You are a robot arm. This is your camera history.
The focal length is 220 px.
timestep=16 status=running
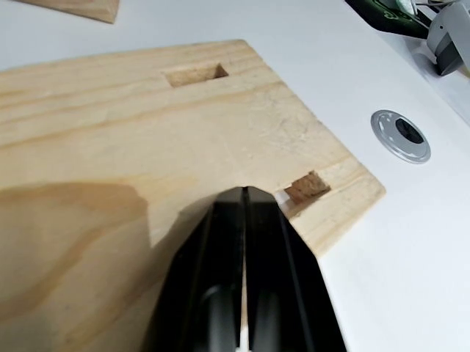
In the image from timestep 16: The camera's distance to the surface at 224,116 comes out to 4.8 inches.
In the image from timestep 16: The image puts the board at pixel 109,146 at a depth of 3.8 inches.
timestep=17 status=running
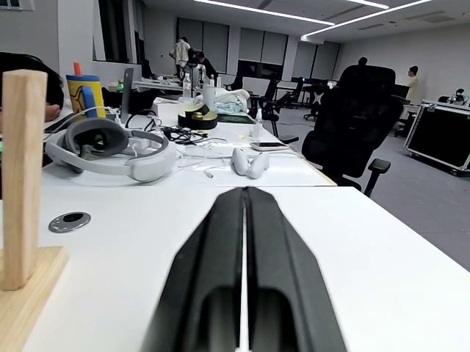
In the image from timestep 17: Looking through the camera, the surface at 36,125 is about 7.9 inches away.
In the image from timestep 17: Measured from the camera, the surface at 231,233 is 2.7 inches away.
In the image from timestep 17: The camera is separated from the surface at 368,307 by 11.4 inches.
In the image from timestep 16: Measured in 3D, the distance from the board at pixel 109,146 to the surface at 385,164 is 8.5 inches.
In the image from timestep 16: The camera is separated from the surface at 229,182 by 4.1 inches.
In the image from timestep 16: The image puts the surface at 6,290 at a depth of 2.7 inches.
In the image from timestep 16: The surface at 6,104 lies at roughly 3.6 inches from the camera.
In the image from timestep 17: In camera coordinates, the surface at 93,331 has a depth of 9.0 inches.
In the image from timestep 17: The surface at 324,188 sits 23.7 inches from the camera.
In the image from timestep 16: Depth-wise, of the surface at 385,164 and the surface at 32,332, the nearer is the surface at 32,332.
